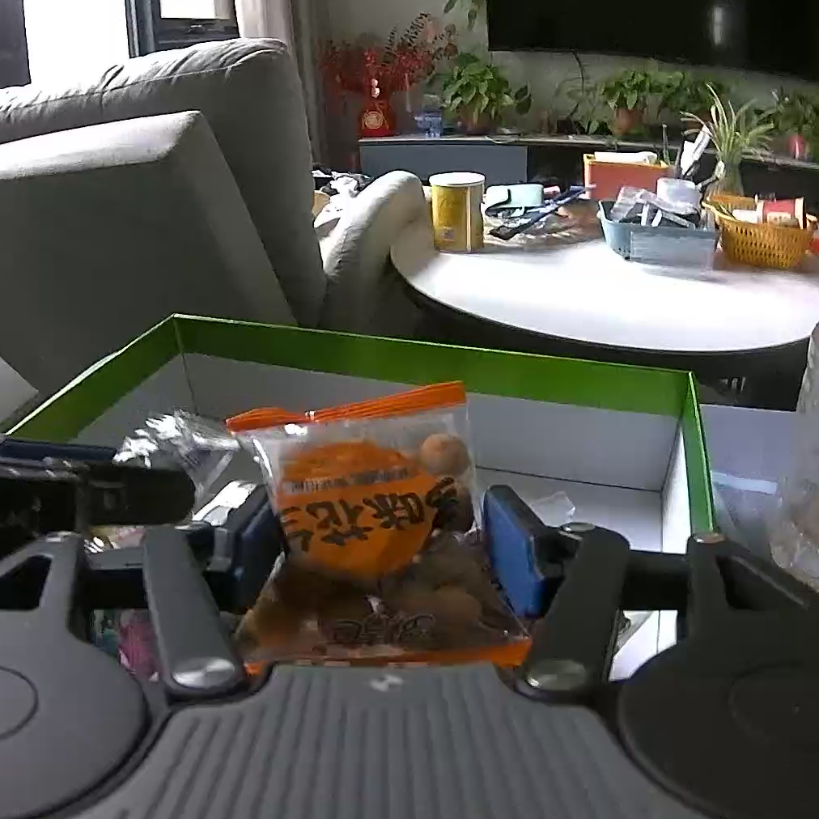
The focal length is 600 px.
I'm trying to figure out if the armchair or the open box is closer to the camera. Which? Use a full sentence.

Out of the armchair and the open box, closest to the camera is the open box.

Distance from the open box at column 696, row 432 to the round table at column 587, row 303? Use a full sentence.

The distance from the round table to the open box is 547 millimeters.

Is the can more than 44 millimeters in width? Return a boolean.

true

